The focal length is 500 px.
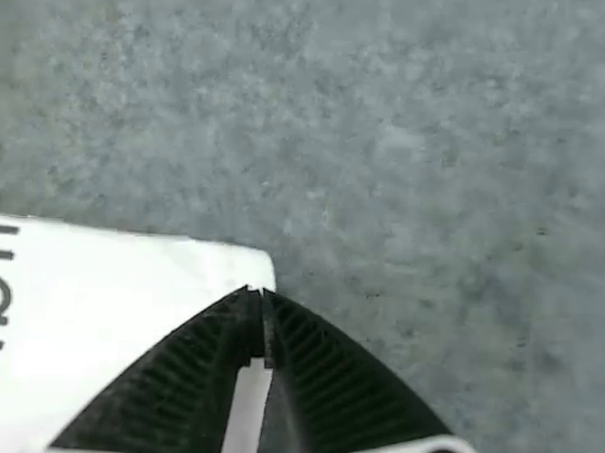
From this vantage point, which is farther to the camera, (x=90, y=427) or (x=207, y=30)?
(x=207, y=30)

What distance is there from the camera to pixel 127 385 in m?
0.095

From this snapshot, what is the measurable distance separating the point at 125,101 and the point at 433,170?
0.335 ft

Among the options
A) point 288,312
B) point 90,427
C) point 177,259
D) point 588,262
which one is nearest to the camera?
point 90,427

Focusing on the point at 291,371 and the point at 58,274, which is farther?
the point at 58,274

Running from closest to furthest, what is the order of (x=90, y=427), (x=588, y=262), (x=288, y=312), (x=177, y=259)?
1. (x=90, y=427)
2. (x=288, y=312)
3. (x=177, y=259)
4. (x=588, y=262)

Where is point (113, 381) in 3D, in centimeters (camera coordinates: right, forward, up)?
(-3.6, 9.7, -3.0)

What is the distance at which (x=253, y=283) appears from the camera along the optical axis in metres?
0.150

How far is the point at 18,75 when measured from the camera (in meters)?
0.153

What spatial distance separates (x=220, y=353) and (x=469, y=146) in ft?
0.375

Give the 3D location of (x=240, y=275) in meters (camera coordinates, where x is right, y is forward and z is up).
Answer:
(-0.019, 0.150, -0.015)

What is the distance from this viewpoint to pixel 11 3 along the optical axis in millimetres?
157

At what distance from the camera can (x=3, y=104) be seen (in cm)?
15.0

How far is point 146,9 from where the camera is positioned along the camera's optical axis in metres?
0.164

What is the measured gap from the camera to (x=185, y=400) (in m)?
0.093

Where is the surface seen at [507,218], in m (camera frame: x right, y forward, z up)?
(0.068, 0.172, 0.003)

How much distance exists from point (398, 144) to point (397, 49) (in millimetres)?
35

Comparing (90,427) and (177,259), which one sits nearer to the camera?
(90,427)

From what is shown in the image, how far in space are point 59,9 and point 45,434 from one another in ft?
0.414

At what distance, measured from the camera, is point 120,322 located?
0.459 feet

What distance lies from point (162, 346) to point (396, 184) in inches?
3.70

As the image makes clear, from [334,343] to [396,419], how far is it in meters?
0.026

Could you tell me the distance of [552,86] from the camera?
0.185 metres
